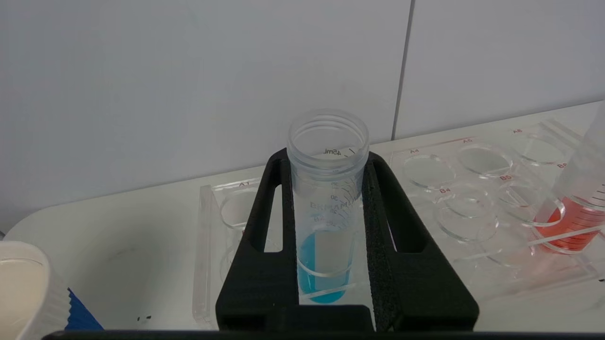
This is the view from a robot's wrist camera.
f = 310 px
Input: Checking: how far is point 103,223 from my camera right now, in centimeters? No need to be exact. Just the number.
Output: 27
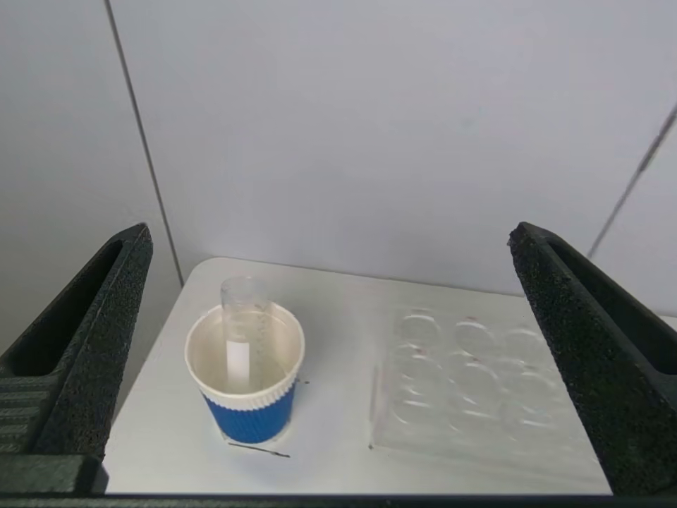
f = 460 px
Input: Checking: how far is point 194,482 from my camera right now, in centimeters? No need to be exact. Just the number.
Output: 32
